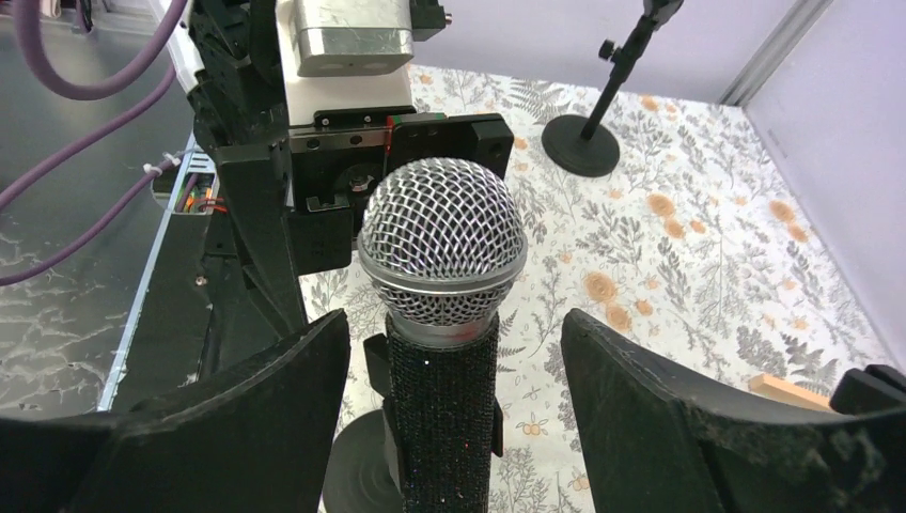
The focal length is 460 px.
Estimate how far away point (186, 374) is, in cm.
39.4
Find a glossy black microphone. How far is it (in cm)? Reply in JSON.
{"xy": [441, 237], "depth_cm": 12.4}
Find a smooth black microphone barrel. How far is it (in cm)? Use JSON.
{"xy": [441, 378], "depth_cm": 14.6}
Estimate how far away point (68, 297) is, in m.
0.409
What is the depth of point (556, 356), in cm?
47.4
